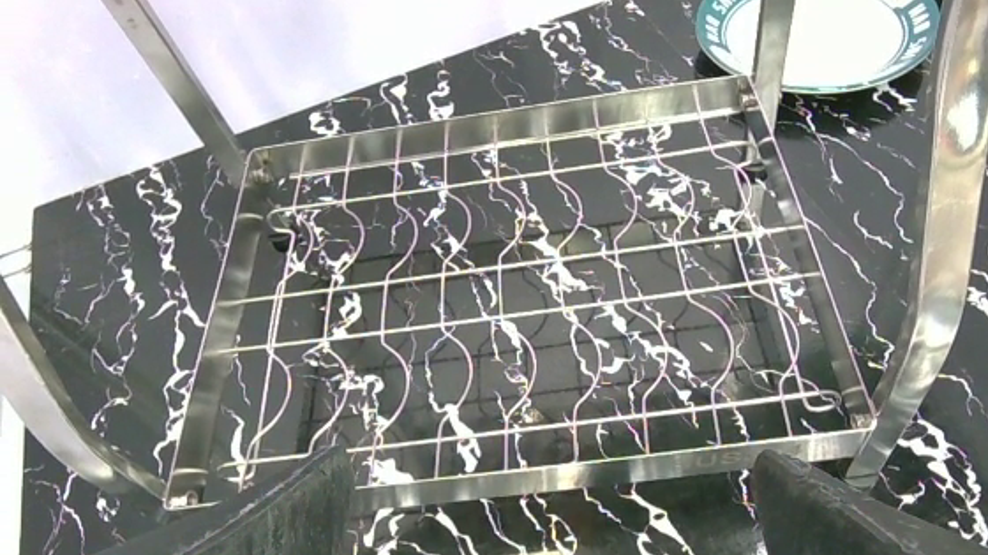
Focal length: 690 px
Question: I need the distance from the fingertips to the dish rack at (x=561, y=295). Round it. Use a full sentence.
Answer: The separation between the fingertips and the dish rack measures 14 inches.

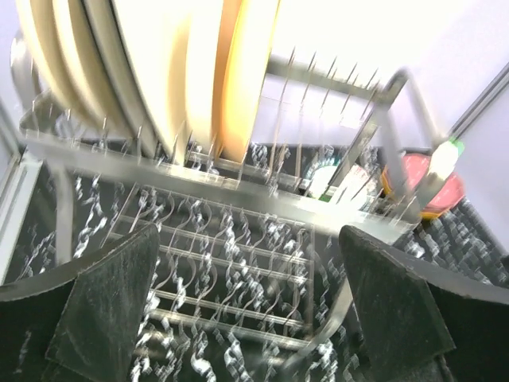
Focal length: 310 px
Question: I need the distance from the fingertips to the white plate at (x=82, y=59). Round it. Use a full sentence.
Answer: The separation between the fingertips and the white plate at (x=82, y=59) measures 7 inches.

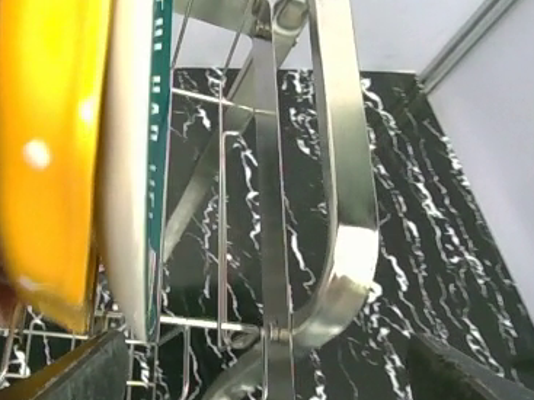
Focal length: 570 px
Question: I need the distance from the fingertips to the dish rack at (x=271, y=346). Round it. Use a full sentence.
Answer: The separation between the fingertips and the dish rack measures 4 inches.

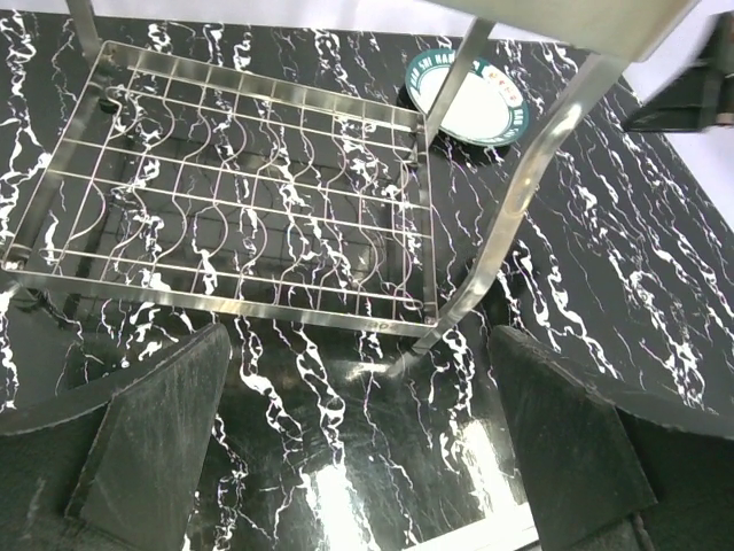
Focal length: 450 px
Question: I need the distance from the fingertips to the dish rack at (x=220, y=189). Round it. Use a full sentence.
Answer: The separation between the fingertips and the dish rack at (x=220, y=189) measures 17 inches.

